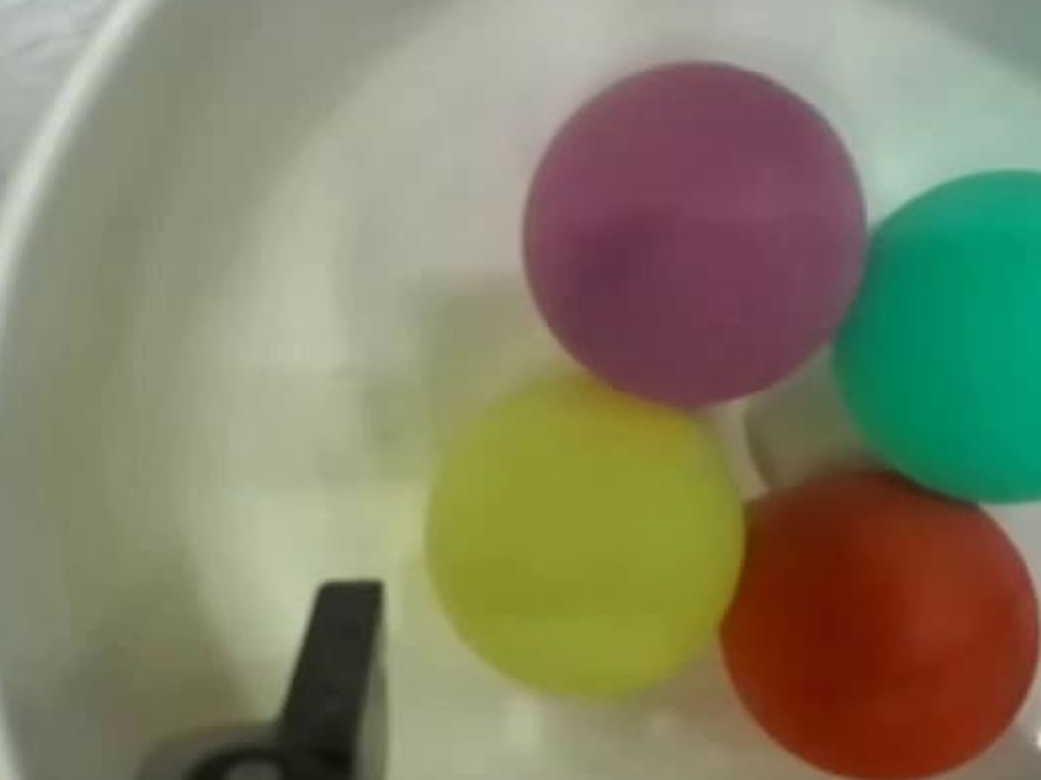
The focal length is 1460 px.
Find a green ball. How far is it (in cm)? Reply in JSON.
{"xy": [1012, 336], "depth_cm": 16.1}
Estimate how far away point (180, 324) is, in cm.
17.0
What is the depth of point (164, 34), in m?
0.13
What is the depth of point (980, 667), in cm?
17.5
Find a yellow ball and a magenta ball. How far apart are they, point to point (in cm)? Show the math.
Yellow ball: pixel (587, 501), depth ~ 17.5 cm
Magenta ball: pixel (693, 232), depth ~ 16.0 cm
Offset across the image ~ 3.2 cm
Depth offset = 17.5 - 16.0 = 1.5 cm
Straight-line distance = sqrt(offset across the image**2 + depth offset**2) = sqrt(3.2**2 + 1.5**2) = 3.5 cm
